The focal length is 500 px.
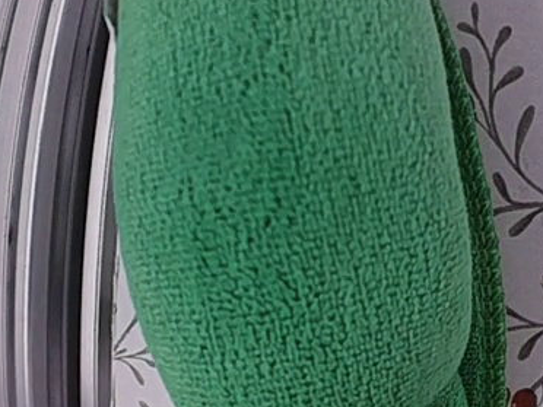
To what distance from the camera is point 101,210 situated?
184 millimetres

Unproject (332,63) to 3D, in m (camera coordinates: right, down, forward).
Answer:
(0.008, -0.018, 0.060)

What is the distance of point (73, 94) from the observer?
18.4cm

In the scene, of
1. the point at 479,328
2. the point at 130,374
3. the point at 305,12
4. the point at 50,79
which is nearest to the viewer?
the point at 305,12

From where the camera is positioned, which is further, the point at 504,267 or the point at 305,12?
the point at 504,267

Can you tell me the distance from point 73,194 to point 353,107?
15.7cm

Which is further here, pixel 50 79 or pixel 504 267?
pixel 50 79

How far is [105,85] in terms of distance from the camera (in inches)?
7.30

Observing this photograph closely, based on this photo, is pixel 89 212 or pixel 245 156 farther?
pixel 89 212

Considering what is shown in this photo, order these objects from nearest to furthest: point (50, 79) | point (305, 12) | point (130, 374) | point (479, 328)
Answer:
point (305, 12) → point (479, 328) → point (130, 374) → point (50, 79)

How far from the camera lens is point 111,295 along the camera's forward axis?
16.4 cm

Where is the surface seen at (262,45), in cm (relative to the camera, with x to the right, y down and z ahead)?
(-0.1, -2.0, 6.0)

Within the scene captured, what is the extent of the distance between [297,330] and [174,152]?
0.089ft

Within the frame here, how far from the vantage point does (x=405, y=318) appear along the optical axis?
6.4cm

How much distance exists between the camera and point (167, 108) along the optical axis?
62mm

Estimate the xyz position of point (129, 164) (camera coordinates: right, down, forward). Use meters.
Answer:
(-0.019, -0.005, 0.066)

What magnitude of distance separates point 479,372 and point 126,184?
7.6 centimetres

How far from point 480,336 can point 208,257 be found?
62mm

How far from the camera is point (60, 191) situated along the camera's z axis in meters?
0.186

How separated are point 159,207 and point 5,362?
0.174 meters

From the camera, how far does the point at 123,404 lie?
154 mm

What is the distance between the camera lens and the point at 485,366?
9.1 centimetres
